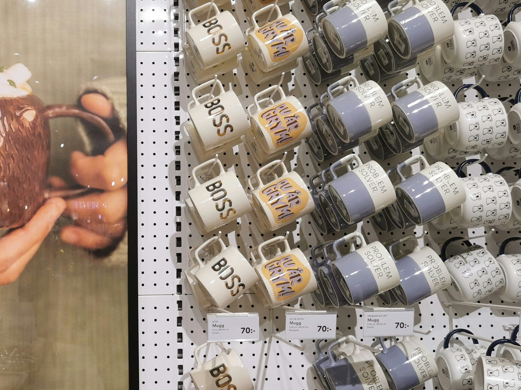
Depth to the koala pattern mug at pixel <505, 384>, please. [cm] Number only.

103.4

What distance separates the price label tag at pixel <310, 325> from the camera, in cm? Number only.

105.7

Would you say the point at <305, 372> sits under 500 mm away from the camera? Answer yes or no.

No.

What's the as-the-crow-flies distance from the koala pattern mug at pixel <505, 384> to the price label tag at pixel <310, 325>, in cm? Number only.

27.0

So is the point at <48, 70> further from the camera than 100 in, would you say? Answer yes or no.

No.

